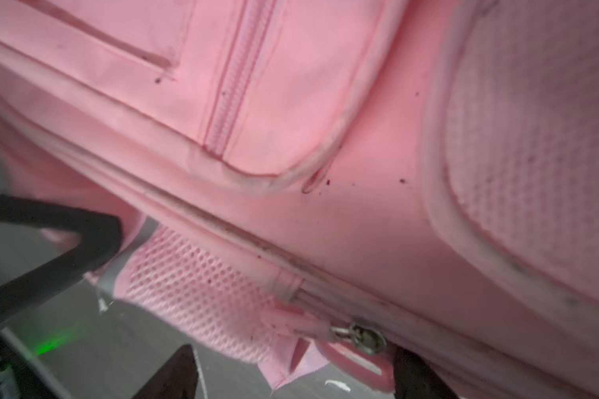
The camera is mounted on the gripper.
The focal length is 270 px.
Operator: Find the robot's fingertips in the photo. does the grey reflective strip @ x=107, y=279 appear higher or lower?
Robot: Higher.
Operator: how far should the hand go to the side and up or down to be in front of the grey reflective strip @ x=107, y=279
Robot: Left 0.084 m, up 0.005 m.
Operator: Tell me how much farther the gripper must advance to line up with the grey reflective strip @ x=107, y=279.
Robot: Approximately 0.033 m.
